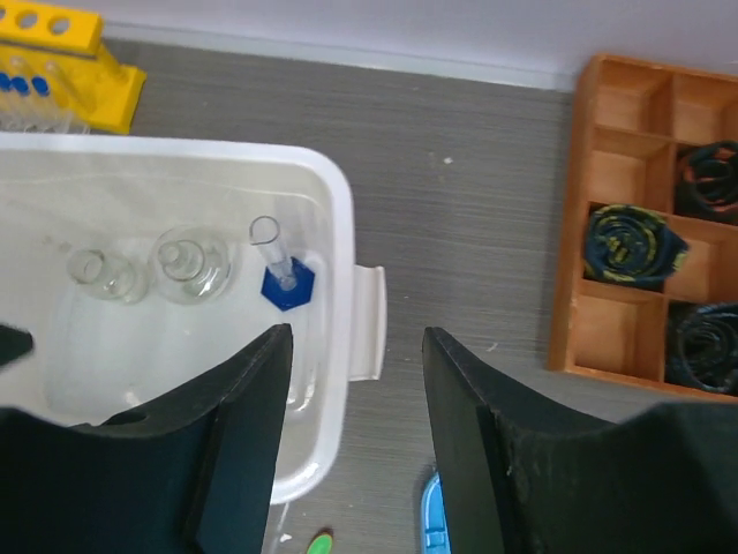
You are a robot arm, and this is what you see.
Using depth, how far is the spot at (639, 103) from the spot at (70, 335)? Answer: Approx. 67.4cm
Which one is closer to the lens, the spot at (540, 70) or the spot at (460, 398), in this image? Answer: The spot at (460, 398)
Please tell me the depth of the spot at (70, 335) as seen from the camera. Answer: Approx. 45.7cm
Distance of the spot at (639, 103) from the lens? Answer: Approx. 51.9cm
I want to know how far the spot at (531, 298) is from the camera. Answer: Approx. 47.7cm
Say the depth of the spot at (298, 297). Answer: Approx. 46.2cm
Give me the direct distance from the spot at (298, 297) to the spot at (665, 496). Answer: Approx. 43.5cm
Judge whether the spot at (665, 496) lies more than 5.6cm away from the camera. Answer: No
